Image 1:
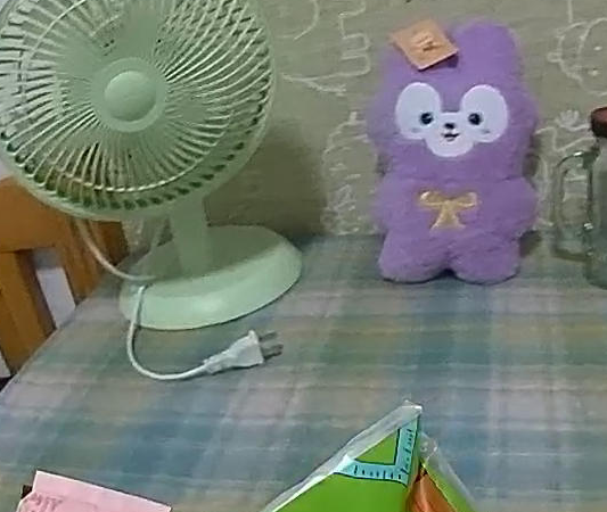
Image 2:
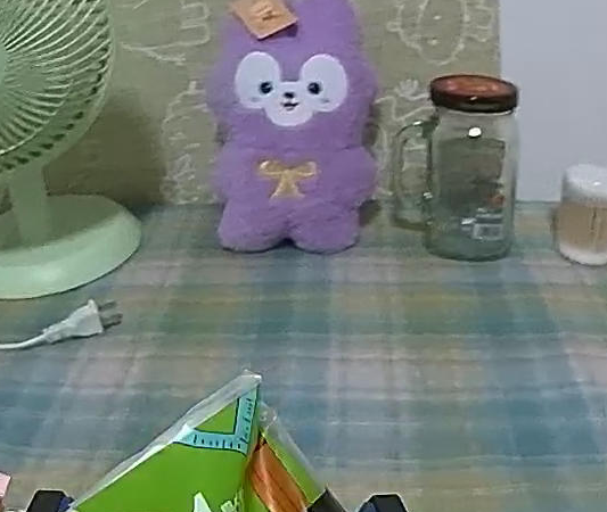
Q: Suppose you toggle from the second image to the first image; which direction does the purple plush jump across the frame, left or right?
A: right
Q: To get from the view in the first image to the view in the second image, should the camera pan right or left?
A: right
